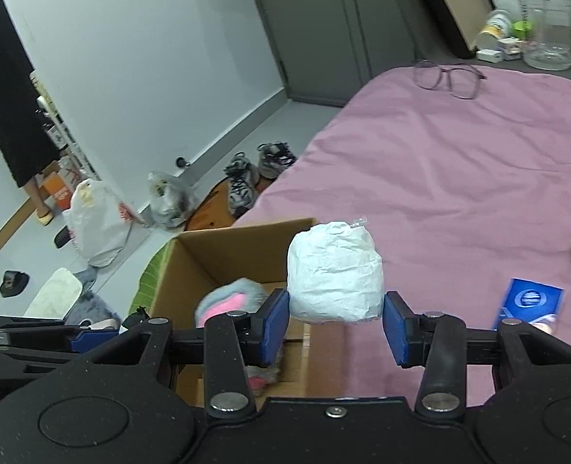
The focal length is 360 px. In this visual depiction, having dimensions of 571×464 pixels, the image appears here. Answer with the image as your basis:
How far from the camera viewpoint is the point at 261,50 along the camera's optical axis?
4.955ft

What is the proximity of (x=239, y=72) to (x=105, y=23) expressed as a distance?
66.0 cm

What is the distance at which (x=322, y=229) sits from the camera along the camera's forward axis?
0.478ft

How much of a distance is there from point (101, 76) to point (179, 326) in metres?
1.122

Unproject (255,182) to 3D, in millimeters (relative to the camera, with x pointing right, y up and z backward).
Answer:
(-109, 173, -1279)

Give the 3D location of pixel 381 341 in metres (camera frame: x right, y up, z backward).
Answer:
(0.086, -0.102, -0.313)

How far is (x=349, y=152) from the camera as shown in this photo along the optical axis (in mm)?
507

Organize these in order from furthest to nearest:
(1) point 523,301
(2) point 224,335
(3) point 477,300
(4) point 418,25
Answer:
(4) point 418,25
(3) point 477,300
(1) point 523,301
(2) point 224,335

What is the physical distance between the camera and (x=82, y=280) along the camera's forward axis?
4.272ft

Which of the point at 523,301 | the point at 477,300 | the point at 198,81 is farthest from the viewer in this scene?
the point at 198,81

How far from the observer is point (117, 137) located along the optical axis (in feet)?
3.995

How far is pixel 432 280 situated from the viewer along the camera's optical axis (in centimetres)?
33.2

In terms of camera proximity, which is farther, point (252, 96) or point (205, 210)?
point (252, 96)

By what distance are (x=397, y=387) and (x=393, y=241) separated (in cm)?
16.2

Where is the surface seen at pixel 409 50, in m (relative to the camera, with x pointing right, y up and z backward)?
(0.430, 0.649, -1.116)

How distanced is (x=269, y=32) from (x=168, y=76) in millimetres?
542

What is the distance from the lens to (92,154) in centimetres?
123.5

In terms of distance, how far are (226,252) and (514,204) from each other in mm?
322

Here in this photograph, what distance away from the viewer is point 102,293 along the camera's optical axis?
1227 mm

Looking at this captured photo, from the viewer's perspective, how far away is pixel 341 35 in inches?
49.67

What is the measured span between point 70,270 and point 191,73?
98.2 centimetres

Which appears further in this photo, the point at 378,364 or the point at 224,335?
the point at 378,364
